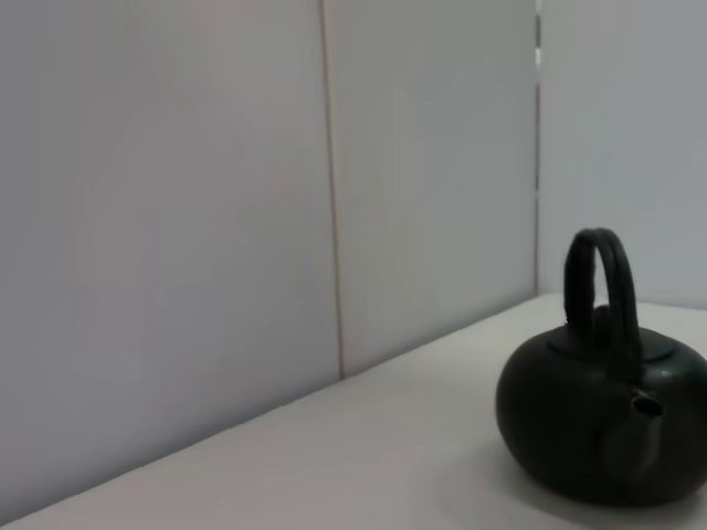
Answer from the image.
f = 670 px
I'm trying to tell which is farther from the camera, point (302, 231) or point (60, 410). point (302, 231)
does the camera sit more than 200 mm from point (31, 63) yes
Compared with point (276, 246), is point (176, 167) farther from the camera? no
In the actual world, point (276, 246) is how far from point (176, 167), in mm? 113
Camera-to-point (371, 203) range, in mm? 639
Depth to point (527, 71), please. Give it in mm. 838
